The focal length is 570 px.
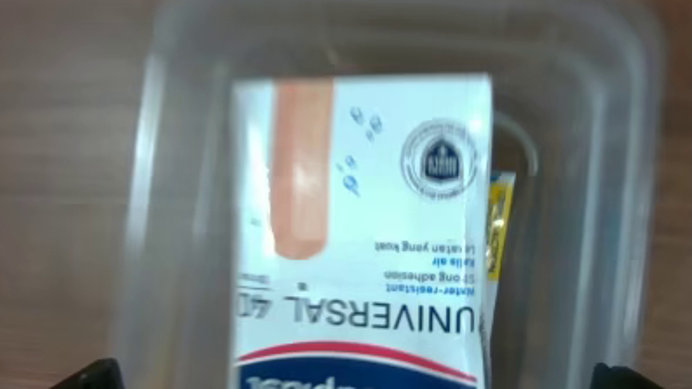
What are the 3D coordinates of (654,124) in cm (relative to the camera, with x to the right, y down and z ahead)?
(12.4, -2.8, 22.1)

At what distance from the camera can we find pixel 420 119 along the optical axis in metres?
0.162

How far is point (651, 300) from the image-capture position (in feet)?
0.720

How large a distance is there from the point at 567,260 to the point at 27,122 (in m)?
0.258

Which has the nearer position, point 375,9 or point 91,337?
point 375,9

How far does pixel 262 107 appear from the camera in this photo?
0.176 m

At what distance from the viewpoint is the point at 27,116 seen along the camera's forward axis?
28.0 cm

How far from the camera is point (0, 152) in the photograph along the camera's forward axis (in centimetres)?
28.3

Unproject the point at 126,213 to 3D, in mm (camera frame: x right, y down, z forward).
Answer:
(-102, 9, 268)

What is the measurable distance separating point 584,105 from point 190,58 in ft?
0.575

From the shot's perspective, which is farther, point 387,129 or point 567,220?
point 567,220

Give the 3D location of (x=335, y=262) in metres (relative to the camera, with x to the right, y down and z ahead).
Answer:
(-0.003, 0.020, 0.167)

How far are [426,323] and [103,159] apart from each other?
0.184 m

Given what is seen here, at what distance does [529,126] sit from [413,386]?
0.123 meters

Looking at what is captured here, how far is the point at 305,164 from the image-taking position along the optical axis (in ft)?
0.562

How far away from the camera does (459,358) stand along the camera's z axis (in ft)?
0.517

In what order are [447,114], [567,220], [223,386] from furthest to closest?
[223,386]
[567,220]
[447,114]

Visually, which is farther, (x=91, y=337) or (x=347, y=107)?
(x=91, y=337)

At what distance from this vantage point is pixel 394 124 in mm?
164

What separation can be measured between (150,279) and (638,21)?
0.239 meters

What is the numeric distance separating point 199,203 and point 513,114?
144mm

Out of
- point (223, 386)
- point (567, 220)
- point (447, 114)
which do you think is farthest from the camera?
point (223, 386)

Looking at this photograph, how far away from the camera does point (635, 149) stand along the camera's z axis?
222 mm
